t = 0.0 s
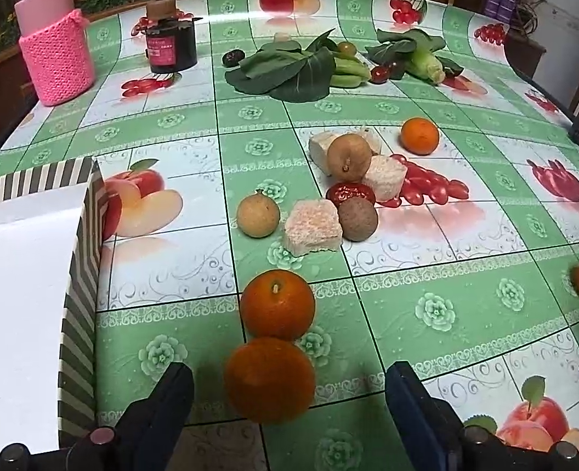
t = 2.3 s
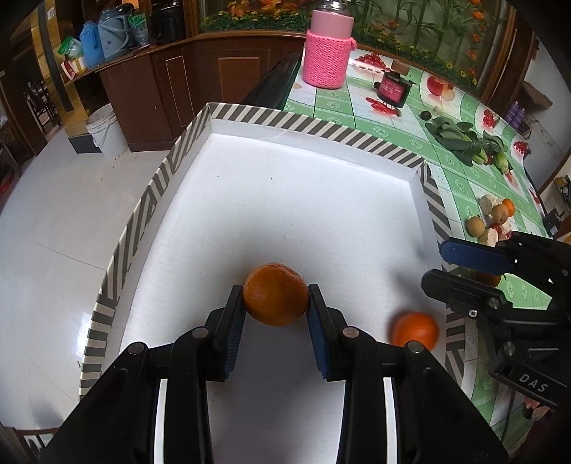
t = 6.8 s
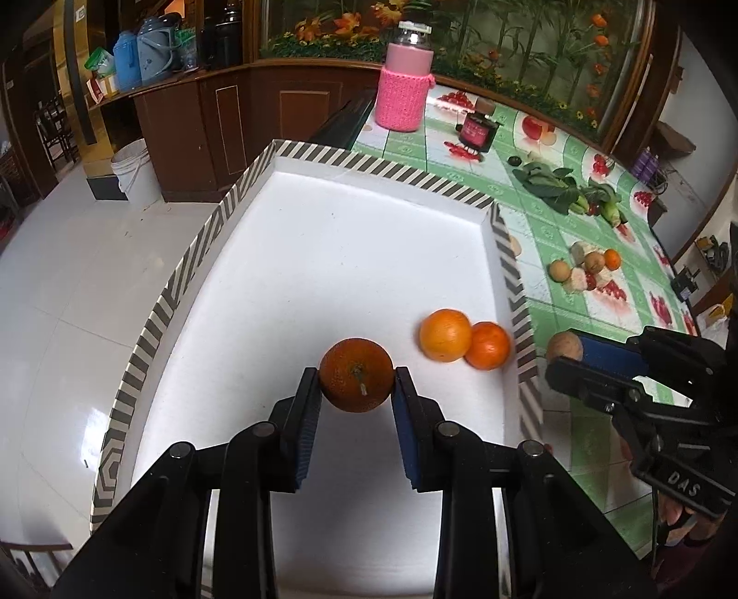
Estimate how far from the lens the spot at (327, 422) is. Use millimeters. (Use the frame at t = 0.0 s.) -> About 122 mm from the camera.
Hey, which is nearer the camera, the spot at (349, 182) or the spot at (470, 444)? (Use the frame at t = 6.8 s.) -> That's the spot at (470, 444).
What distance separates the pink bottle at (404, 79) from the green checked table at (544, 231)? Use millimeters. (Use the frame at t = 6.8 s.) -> 286 mm
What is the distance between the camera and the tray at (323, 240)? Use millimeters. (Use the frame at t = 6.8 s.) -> 218 mm from the camera.
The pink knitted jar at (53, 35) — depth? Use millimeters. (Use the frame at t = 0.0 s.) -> 248 mm or so.
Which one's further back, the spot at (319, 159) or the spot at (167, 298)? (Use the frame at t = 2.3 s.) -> The spot at (319, 159) is further away.
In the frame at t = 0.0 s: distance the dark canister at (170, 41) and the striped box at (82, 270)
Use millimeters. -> I get 296 mm.
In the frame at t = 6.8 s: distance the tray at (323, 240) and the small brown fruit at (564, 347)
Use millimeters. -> About 181 mm apart.
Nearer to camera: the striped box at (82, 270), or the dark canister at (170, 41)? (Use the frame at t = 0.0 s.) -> The closer one is the striped box.
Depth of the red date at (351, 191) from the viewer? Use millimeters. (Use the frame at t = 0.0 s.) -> Maybe 190 mm.
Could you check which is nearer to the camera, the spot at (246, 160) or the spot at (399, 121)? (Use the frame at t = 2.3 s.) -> Closer: the spot at (246, 160)
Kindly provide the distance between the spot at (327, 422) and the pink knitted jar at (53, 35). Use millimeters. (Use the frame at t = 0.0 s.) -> My estimate is 419 mm.
